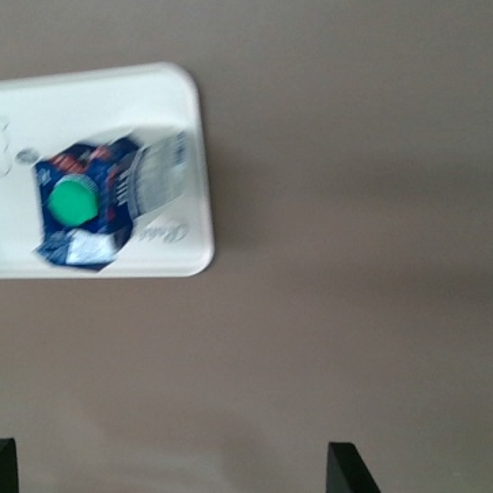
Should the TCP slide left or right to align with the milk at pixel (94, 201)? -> Left for the milk at pixel (94, 201).
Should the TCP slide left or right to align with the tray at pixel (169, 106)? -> Left for the tray at pixel (169, 106).
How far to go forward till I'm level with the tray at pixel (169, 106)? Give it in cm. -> It's 38.2 cm.
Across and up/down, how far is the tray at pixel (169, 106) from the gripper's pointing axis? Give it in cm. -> Move 2.9 cm left and 17.4 cm up.
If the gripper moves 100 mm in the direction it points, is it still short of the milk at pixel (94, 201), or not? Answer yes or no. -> yes
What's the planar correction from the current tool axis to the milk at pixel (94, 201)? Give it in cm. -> Shift 7.0 cm left and 7.9 cm up.
